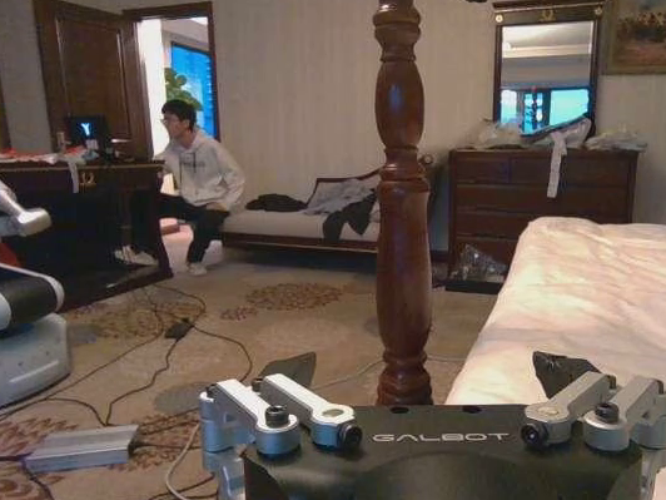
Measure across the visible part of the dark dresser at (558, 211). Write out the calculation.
Physical size ≈ 115.2 cm
Opposite edges: (450, 211), (631, 211)
Size in the image = 631 − 450 = 181 px
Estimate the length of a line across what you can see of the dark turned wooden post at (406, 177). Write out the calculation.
Physical size ≈ 7.4 cm
Opposite edges: (381, 178), (425, 177)
Size in the image = √((425 − 381)² + (178 − 177)²) = 44 px
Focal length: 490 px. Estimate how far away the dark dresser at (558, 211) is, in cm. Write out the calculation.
Distance = focal length × physical size / size in the image = 490 × 115.2 / 181 = 311.9 cm
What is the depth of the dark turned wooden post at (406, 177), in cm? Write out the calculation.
Distance = focal length × physical size / size in the image = 490 × 7.4 / 44 = 82.4 cm
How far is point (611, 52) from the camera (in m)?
3.356
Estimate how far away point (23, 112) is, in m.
3.954
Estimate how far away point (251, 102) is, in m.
4.233
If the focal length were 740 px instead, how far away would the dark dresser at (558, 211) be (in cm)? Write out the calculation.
Distance = focal length × physical size / size in the image = 740 × 115.2 / 181 = 471.0 cm
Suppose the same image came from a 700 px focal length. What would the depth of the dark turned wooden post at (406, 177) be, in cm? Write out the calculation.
Distance = focal length × physical size / size in the image = 700 × 7.4 / 44 = 117.7 cm
